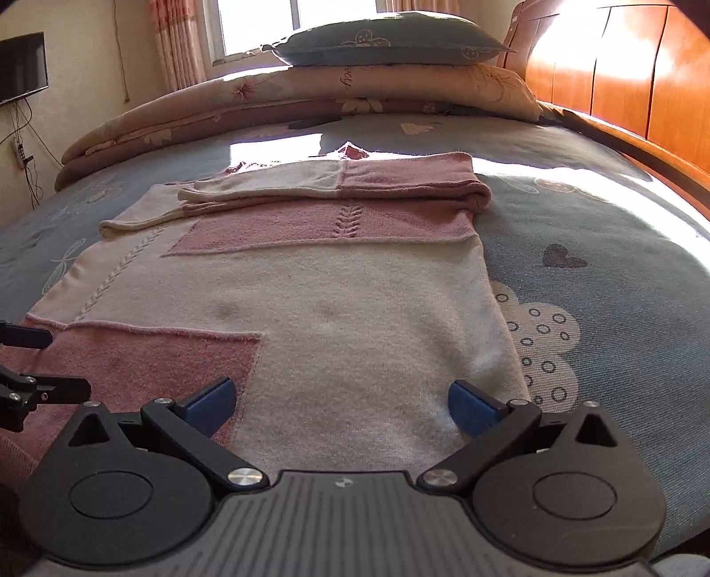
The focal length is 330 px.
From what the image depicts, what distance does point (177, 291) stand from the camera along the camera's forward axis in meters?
0.236

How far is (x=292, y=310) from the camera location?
205mm

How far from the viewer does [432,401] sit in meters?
0.149

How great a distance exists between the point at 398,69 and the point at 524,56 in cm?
72.6

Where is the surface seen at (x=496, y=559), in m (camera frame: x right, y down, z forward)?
(0.023, 0.038, 0.035)

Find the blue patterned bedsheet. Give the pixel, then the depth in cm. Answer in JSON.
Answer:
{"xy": [598, 275], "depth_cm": 20.2}

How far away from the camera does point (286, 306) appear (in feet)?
0.683

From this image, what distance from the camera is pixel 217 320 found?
20.6cm

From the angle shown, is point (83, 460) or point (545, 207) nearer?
point (83, 460)

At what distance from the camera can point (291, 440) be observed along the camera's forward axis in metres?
0.141

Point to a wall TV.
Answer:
(22, 66)

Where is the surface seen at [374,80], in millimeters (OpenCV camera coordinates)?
(89, -652, 796)

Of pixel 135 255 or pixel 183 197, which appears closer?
pixel 135 255

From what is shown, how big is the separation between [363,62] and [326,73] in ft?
0.376

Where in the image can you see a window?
(289, 26)

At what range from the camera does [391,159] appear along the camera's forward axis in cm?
40.4

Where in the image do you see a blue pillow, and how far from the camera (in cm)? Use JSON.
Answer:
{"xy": [386, 45], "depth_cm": 71.7}

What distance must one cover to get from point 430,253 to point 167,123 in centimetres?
118.0

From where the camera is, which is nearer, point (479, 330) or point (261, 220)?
point (479, 330)

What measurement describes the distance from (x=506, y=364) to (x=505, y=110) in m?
0.949

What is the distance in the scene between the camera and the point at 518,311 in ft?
0.623
